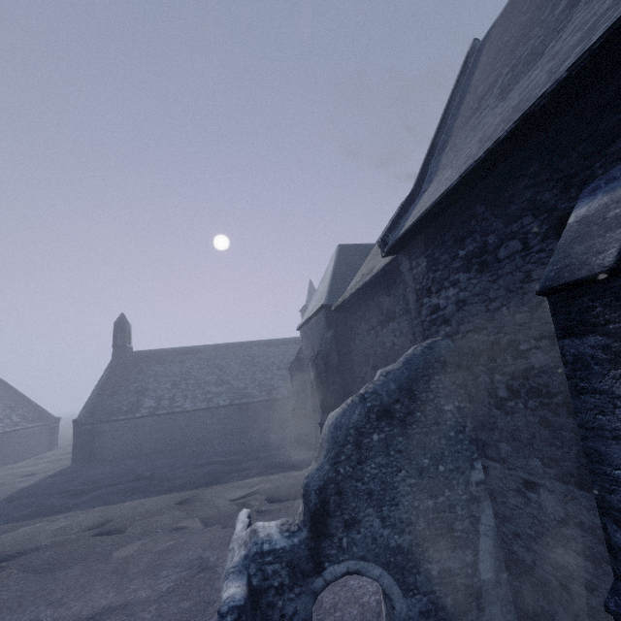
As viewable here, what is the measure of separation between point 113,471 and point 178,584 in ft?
53.4

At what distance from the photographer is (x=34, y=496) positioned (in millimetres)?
16062

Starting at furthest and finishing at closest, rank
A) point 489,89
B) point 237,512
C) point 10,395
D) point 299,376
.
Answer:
point 10,395, point 299,376, point 237,512, point 489,89

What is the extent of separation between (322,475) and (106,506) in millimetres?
13349

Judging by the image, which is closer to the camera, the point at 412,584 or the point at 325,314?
the point at 412,584

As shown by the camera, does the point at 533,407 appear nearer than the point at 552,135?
No

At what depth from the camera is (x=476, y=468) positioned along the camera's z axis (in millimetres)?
5246

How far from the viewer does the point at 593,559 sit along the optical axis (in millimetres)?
3615

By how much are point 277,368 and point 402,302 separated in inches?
945

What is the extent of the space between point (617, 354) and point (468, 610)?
4.84m

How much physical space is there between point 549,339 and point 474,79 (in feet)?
24.5

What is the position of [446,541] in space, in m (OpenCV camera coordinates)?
(2.16, 3.67, 4.93)

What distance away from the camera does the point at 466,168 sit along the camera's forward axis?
15.0ft

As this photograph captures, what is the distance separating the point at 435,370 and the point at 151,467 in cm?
2049

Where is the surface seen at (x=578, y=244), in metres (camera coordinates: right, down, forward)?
(2.47, -0.61, 2.86)

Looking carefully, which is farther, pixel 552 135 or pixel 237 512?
pixel 237 512

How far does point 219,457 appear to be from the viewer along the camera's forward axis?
19.9 meters

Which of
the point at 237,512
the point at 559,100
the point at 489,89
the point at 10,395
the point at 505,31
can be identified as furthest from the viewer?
the point at 10,395

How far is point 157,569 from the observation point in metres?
7.88

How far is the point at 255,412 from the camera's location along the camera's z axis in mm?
27188

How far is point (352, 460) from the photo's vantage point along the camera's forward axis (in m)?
5.05

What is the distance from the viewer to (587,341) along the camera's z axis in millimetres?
2604

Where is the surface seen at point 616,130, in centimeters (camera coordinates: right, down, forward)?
(307, -180, 311)
